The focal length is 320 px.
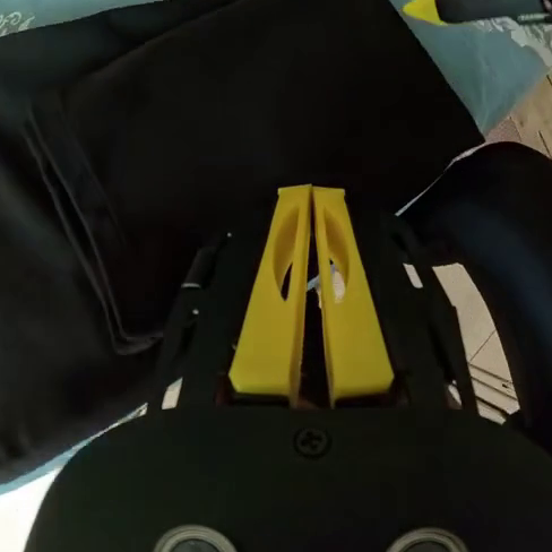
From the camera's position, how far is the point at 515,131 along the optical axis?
1212mm

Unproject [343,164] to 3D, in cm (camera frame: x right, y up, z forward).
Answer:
(6.7, 11.0, 29.8)

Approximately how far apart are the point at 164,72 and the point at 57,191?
0.490 feet

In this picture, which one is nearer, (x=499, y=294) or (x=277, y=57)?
(x=277, y=57)

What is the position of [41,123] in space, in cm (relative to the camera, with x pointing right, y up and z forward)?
(-21.7, 12.1, 22.1)

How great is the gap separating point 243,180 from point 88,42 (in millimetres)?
220

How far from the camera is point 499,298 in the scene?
37.7 centimetres

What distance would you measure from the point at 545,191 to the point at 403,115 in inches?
8.48

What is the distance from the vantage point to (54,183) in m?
0.248

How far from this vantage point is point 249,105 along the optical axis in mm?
274

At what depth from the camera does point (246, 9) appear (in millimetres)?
249

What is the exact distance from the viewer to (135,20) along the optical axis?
0.239 meters

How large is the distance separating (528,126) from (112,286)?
1.975m

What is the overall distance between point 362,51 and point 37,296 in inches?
16.66

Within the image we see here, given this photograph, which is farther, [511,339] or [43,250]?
[511,339]

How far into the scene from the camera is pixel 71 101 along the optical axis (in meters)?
0.225

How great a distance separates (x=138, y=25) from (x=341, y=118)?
0.237 meters

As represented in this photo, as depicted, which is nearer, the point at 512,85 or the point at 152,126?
the point at 152,126

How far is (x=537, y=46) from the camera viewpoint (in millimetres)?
378

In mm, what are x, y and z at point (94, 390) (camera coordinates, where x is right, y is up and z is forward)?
(-171, -115, 273)

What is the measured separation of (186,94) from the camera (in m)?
0.258
